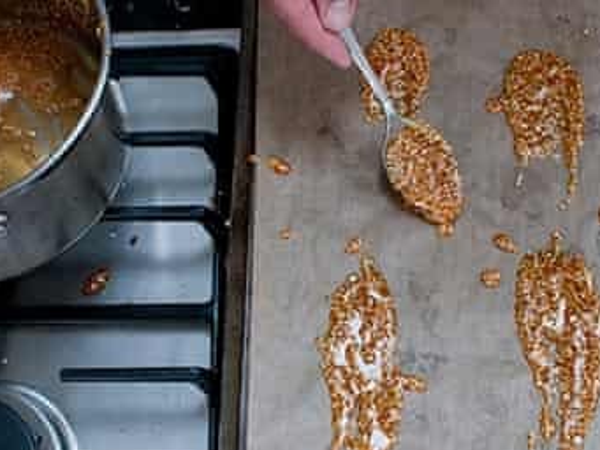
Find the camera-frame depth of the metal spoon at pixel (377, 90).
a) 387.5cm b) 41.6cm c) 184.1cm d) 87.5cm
d) 87.5cm
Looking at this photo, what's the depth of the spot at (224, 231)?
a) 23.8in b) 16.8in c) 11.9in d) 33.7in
d) 33.7in
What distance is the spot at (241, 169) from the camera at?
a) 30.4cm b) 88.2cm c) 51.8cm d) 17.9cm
b) 88.2cm
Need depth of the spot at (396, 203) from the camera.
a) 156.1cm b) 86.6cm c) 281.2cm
b) 86.6cm
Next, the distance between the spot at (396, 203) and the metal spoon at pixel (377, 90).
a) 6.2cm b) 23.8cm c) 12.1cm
a) 6.2cm
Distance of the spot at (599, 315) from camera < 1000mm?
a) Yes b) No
a) Yes
